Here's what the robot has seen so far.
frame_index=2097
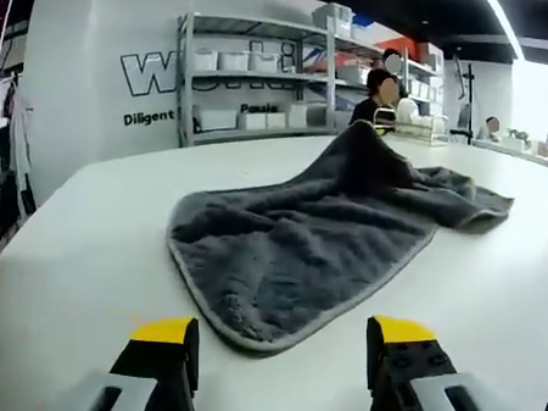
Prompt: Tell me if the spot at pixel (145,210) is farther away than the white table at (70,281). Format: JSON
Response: {"value": true}

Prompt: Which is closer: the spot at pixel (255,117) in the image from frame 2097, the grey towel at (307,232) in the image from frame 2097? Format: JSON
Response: {"value": "grey towel at (307,232) in the image from frame 2097"}

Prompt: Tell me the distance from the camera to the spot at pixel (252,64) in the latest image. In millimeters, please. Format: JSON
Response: {"value_mm": 2315}

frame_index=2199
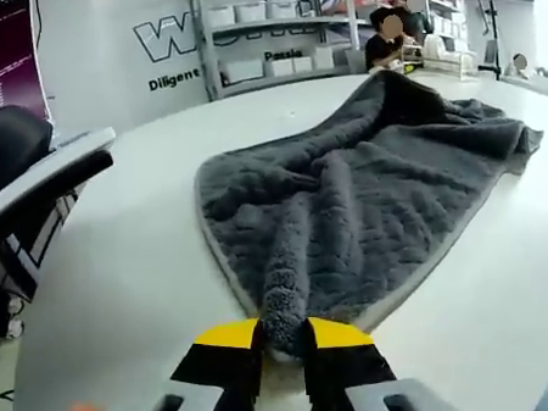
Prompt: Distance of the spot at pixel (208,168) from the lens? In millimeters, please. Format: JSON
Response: {"value_mm": 294}

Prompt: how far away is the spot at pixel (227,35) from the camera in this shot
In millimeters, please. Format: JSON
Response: {"value_mm": 2304}

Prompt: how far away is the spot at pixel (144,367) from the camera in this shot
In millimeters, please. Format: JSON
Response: {"value_mm": 119}

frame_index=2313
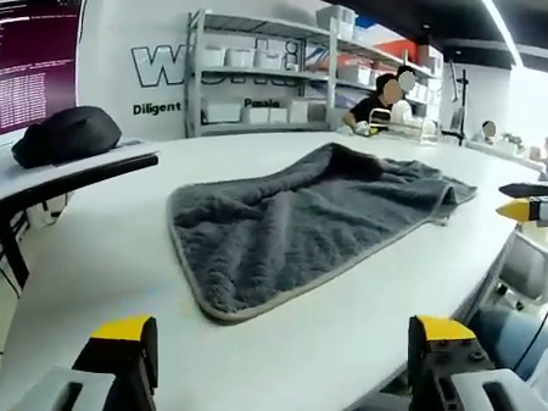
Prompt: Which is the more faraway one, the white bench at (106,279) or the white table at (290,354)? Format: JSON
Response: {"value": "white bench"}

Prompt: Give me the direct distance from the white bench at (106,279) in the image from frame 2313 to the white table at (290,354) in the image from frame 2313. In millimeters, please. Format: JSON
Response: {"value_mm": 189}

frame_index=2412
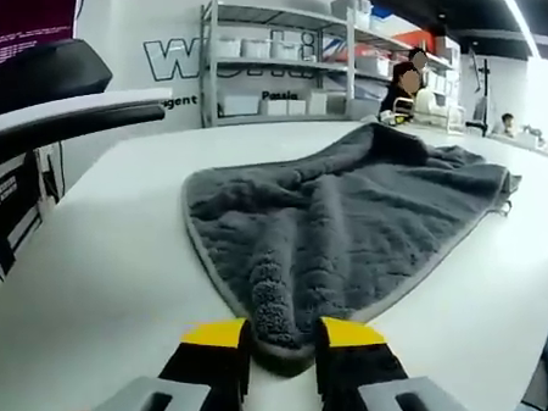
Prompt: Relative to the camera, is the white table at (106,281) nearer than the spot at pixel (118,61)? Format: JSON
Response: {"value": true}

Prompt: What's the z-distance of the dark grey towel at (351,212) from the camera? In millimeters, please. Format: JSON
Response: {"value_mm": 235}

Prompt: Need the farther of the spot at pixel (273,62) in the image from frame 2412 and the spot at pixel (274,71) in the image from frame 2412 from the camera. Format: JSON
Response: {"value": "spot at pixel (274,71) in the image from frame 2412"}

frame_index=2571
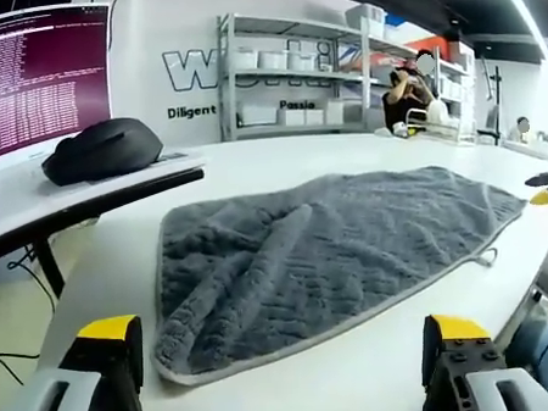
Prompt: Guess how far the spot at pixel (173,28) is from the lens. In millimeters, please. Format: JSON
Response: {"value_mm": 2176}

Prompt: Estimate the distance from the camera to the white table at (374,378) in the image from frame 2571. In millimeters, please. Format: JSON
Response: {"value_mm": 133}

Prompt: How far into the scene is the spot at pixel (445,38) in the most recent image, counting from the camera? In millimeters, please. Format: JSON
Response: {"value_mm": 3602}

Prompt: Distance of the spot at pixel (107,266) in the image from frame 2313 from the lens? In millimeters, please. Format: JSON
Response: {"value_mm": 230}

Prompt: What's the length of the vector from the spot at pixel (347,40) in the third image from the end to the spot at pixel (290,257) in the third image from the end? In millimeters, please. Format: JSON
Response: {"value_mm": 3329}

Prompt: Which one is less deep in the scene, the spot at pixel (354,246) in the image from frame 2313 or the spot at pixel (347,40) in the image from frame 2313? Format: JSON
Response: {"value": "spot at pixel (354,246) in the image from frame 2313"}

